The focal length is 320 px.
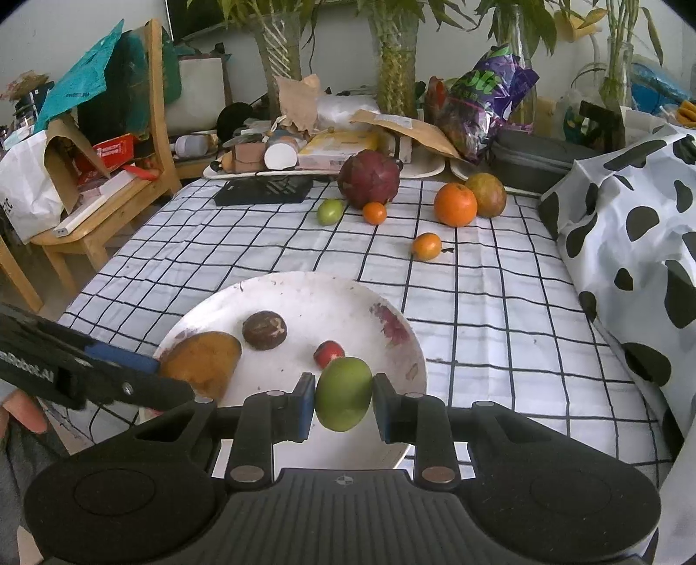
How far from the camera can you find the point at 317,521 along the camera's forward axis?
0.146 ft

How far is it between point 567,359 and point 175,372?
30.0 centimetres

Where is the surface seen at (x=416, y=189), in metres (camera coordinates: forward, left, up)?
(0.430, -0.101, 0.159)

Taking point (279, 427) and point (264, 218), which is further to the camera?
point (264, 218)

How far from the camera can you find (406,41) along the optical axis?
417 mm

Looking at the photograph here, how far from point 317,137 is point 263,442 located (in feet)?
1.833

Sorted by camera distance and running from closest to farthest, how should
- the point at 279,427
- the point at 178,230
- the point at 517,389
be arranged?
the point at 279,427 < the point at 517,389 < the point at 178,230

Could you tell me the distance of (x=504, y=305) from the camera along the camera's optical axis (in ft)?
0.886

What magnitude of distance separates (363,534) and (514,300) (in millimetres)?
281

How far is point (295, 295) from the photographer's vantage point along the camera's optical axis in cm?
27.6

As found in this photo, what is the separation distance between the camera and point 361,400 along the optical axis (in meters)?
0.132

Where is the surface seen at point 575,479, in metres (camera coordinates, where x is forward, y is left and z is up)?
(0.045, -0.045, -0.035)

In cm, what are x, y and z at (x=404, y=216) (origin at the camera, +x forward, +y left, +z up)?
(38.7, -7.3, 10.7)

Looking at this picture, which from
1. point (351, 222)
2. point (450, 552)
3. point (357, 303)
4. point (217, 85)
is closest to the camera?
point (450, 552)

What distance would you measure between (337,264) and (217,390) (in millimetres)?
178

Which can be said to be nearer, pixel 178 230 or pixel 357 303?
pixel 357 303

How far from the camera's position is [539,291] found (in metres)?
0.279

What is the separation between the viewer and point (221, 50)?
876mm

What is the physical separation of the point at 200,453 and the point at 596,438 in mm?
250

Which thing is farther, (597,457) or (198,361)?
(198,361)

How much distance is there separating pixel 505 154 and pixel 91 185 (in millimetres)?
973

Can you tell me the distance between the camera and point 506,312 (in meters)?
0.265

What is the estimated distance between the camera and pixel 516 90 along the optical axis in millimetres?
380
